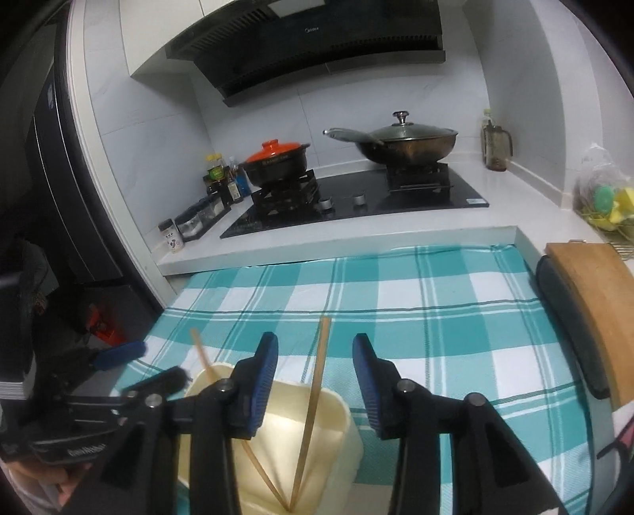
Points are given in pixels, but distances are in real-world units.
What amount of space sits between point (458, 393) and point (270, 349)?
0.857 ft

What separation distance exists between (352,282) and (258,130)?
84.9cm

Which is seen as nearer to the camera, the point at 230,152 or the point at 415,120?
the point at 415,120

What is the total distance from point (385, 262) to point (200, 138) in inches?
38.73

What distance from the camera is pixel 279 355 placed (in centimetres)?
36.6

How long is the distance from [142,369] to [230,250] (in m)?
0.371

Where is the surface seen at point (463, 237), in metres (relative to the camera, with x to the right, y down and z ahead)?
(0.309, -0.075, 0.428)

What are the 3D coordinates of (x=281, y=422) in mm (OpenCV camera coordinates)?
(-41, 191, 270)

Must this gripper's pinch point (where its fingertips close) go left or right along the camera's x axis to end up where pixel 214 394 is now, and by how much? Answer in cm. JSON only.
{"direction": "left", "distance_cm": 3.5}

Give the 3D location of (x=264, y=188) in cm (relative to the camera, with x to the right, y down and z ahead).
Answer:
(-16.2, -28.5, 76.8)

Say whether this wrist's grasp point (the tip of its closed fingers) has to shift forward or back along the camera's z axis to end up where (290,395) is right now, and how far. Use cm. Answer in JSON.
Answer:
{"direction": "forward", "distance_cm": 7.3}

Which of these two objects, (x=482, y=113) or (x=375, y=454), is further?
(x=482, y=113)

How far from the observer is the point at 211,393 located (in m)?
0.071

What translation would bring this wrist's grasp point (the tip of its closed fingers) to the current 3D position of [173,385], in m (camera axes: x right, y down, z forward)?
(-0.095, 0.039, 0.003)

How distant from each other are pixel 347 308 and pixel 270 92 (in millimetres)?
932

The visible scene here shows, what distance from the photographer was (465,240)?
0.429 m

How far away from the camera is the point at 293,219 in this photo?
2.110ft

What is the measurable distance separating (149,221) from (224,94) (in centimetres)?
58.4

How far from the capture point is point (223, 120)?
2.962 ft

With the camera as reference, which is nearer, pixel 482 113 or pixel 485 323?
pixel 485 323

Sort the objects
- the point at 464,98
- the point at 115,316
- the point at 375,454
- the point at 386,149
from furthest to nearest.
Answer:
the point at 115,316 → the point at 464,98 → the point at 386,149 → the point at 375,454

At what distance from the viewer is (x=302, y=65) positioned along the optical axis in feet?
2.095

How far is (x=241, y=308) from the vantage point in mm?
488

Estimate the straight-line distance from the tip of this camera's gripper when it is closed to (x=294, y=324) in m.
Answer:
0.290

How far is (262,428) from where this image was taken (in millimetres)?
269

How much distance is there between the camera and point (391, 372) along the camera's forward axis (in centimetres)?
8.6

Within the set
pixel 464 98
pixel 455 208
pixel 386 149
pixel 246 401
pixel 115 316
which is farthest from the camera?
pixel 115 316
